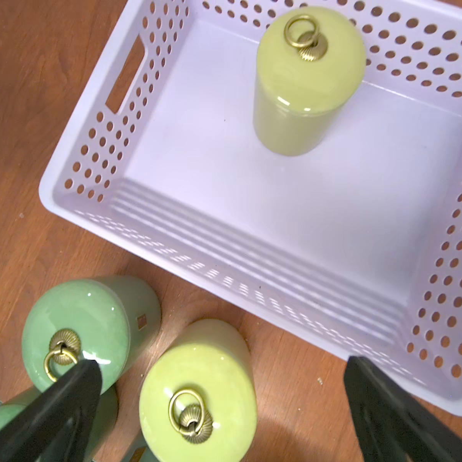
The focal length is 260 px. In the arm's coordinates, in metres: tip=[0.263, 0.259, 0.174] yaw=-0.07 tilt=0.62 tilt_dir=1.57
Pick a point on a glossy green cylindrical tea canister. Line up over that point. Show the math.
Glossy green cylindrical tea canister: pixel (312, 45)
Where the gripper would land: (234, 309)
Error right in the picture ≈ 0.055 m
Error up in the picture ≈ 0.182 m
Picture right, in the arm's axes = (cos(yaw), sin(yaw)) = (cos(-0.07), sin(-0.07)) = (0.998, -0.070)
Picture up, in the arm's axes = (-sin(yaw), cos(yaw)) = (0.070, 0.998)
Move = error right × picture right + error up × picture up = 0.055 × (0.998, -0.070) + 0.182 × (0.070, 0.998) = (0.068, 0.178) m
Goal = tip + move = (0.263, 0.259) + (0.068, 0.178) = (0.331, 0.437) m
Distance to move = √(0.068² + 0.178²) = 0.191 m
Lined up to begin with (within 0.02 m)? 0.191 ≥ 0.02, so no
